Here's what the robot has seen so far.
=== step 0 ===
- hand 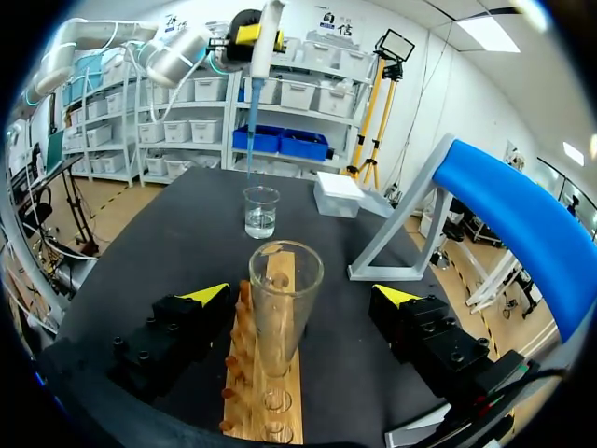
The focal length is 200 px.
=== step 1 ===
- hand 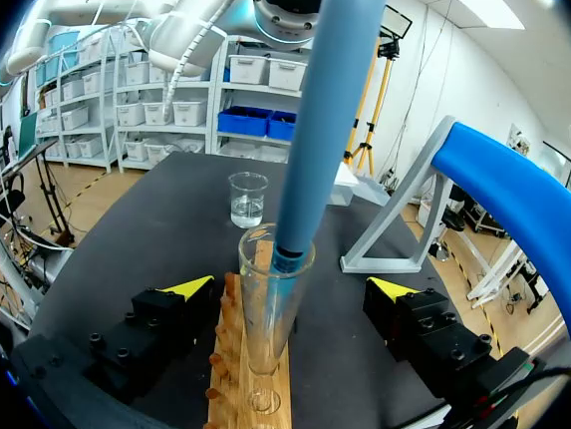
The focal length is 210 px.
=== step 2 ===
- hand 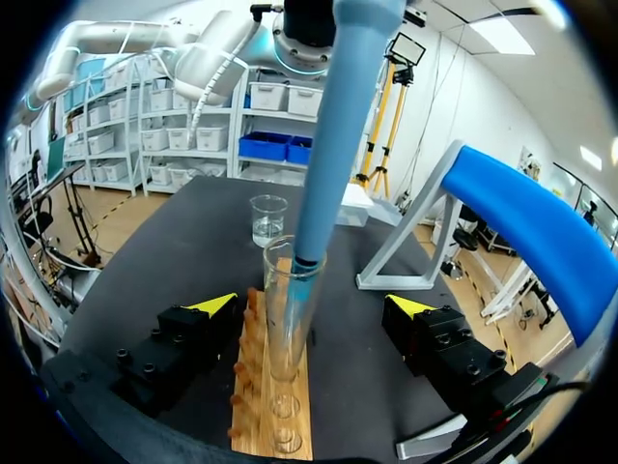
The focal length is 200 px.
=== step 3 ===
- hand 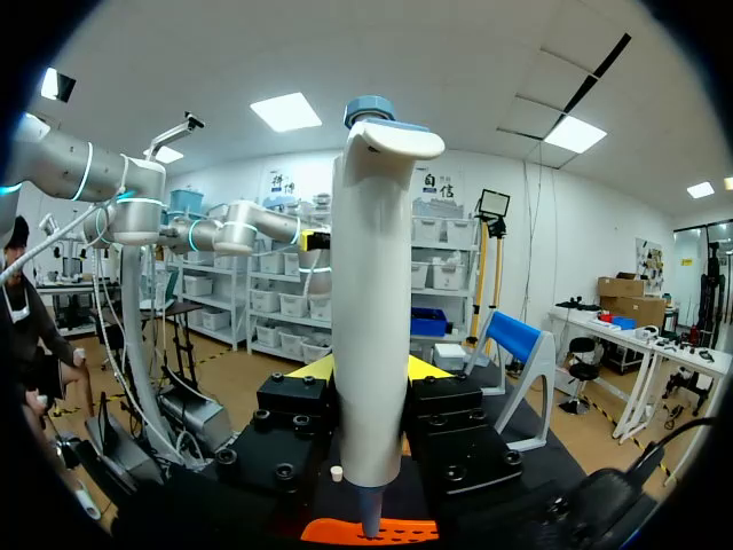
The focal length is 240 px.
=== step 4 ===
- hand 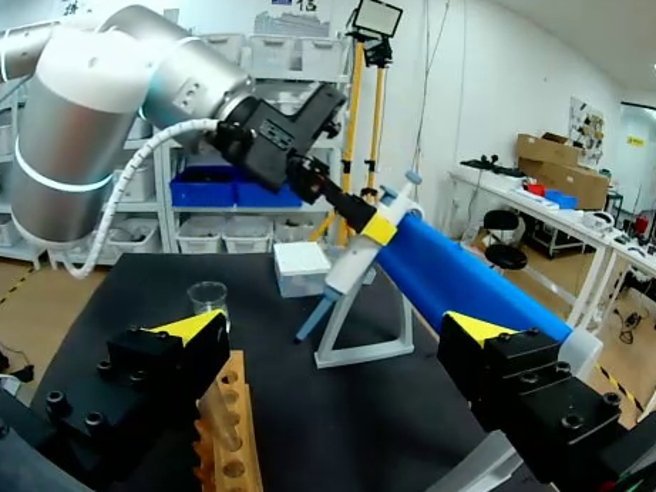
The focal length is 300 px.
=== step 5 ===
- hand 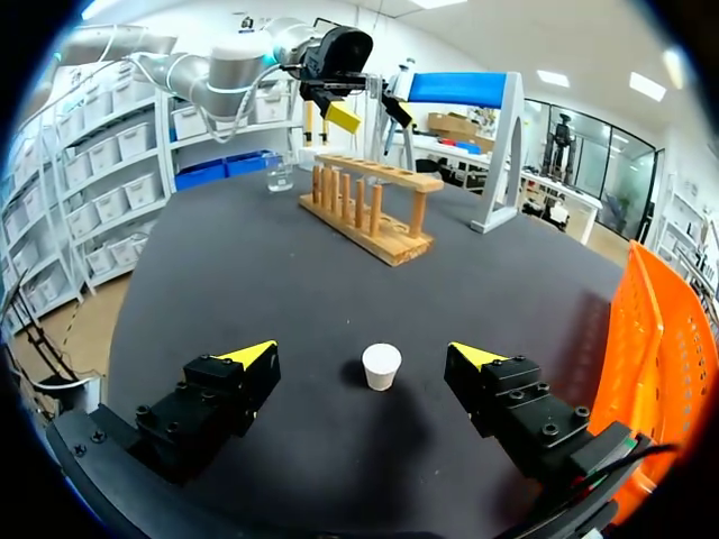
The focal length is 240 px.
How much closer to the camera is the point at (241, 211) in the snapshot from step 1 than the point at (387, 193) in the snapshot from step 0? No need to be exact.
84 inches
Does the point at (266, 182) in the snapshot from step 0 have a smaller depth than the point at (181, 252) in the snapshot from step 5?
no
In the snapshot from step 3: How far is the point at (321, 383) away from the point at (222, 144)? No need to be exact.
144 inches
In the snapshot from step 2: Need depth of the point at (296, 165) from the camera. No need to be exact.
66 inches
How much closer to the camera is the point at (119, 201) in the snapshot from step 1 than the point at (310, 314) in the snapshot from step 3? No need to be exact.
79 inches
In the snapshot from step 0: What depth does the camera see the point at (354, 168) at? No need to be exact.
65 inches
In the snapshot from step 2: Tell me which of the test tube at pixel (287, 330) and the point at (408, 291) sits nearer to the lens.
the test tube at pixel (287, 330)
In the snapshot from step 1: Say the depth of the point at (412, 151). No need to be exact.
89 inches
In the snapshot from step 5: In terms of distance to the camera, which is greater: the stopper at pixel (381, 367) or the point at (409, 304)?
the point at (409, 304)
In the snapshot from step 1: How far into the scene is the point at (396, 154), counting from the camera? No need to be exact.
90 inches
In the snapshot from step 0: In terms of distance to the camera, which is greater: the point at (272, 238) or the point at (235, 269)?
the point at (272, 238)
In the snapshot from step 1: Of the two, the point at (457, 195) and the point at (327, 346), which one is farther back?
the point at (457, 195)
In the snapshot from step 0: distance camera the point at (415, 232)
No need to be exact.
81 inches
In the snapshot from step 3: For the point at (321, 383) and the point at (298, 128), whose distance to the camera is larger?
the point at (298, 128)
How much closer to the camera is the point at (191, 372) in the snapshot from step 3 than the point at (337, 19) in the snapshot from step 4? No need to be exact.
23 inches
